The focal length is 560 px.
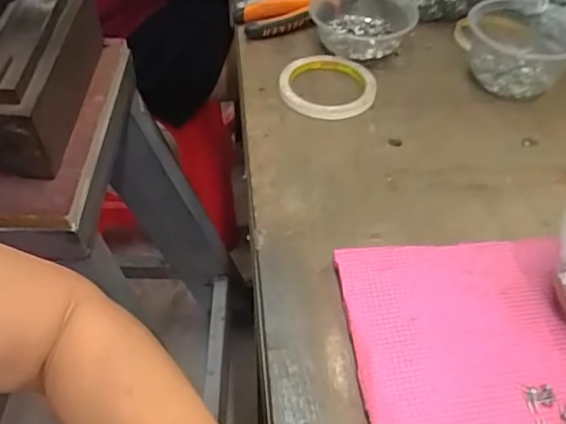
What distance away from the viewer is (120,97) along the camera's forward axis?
25.96 inches

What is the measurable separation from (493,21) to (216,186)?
0.863 metres

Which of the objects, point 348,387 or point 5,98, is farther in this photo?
point 5,98

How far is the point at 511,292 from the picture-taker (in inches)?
15.64

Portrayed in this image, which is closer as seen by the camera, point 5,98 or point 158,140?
point 5,98

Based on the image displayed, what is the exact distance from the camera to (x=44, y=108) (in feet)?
2.126

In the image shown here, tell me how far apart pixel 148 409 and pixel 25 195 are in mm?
306

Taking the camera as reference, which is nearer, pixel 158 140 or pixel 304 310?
pixel 304 310

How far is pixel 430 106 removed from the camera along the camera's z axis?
58.0 cm

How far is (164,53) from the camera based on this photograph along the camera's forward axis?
1.137 meters

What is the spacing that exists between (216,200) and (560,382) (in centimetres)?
110.9

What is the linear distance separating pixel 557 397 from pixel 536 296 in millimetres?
76

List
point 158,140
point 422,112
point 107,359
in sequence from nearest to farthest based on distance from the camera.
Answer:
point 107,359 → point 422,112 → point 158,140

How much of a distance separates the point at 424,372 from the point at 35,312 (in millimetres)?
239

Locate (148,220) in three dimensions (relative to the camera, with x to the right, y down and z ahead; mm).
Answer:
(-228, 16, 936)

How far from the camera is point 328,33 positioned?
616 mm

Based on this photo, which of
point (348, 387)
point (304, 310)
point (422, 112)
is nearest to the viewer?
point (348, 387)

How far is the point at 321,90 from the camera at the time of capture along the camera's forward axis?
1.878 ft

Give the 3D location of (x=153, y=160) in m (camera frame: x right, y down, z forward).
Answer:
(-0.187, -0.072, 0.796)

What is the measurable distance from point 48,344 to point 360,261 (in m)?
0.222

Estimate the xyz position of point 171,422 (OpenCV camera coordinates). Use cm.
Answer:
(-5.8, 10.9, 28.2)

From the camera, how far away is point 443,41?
650 mm

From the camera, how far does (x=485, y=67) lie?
0.587m
